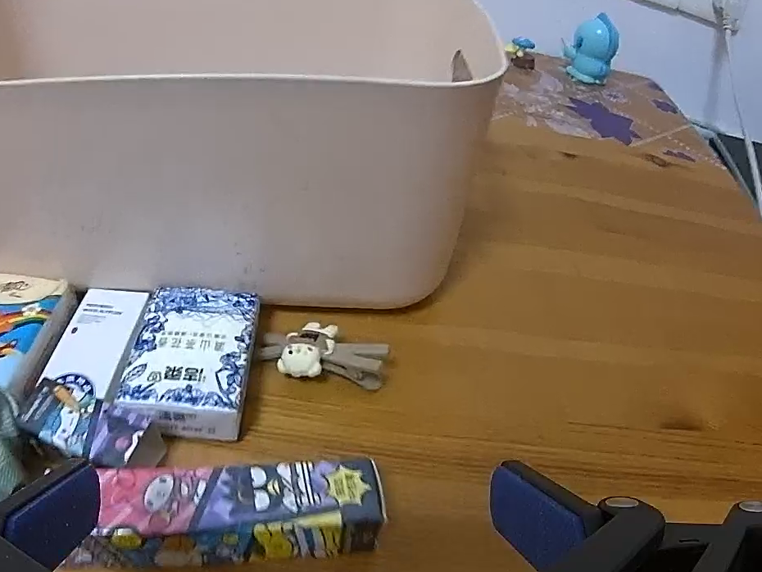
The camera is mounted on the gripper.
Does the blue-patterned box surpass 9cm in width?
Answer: no
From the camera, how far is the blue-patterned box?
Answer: roughly 22.8cm
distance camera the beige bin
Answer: roughly 20.3cm
